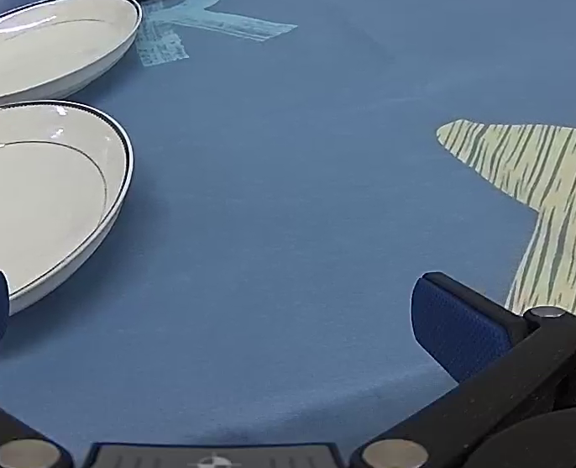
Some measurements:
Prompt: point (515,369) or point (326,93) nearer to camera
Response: point (515,369)

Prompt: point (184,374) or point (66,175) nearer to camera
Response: point (184,374)

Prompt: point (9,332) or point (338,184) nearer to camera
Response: point (9,332)

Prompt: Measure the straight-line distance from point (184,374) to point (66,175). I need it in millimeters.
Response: 144 millimetres

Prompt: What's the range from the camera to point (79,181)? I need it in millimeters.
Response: 312 millimetres

